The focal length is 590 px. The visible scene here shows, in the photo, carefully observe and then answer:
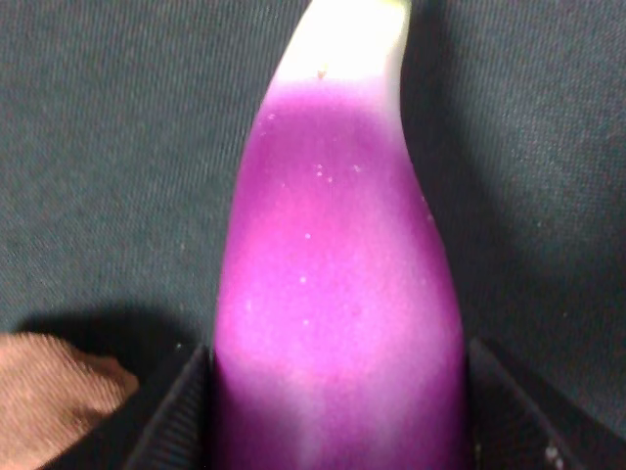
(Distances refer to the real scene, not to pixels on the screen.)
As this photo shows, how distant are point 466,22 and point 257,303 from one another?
165mm

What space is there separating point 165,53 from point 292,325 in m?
0.161

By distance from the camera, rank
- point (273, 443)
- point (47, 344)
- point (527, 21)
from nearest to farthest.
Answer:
point (273, 443)
point (47, 344)
point (527, 21)

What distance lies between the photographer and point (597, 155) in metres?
0.224

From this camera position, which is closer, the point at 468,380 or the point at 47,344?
the point at 468,380

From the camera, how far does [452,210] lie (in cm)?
22.5

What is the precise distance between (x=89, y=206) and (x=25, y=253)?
3.1cm

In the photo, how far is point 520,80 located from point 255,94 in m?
0.099

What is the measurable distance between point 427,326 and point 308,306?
0.020 m

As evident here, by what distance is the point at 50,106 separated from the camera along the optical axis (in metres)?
0.226

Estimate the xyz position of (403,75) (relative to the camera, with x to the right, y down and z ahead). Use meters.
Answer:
(0.034, -0.058, 0.222)

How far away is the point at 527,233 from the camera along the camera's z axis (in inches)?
8.86

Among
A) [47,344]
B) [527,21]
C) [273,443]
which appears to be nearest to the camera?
[273,443]

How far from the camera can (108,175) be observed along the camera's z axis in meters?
0.227

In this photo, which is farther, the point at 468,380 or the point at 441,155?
the point at 441,155

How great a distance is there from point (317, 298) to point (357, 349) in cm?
1.0

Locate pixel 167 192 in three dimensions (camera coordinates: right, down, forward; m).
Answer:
(-0.055, -0.015, 0.227)

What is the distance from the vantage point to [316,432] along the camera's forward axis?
9.1 cm

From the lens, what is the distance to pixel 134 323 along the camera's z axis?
0.754ft

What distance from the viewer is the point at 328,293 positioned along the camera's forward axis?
0.314 feet

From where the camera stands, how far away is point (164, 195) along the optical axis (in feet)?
0.745

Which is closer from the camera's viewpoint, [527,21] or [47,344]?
[47,344]

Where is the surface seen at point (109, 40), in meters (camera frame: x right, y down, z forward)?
(-0.076, -0.071, 0.225)
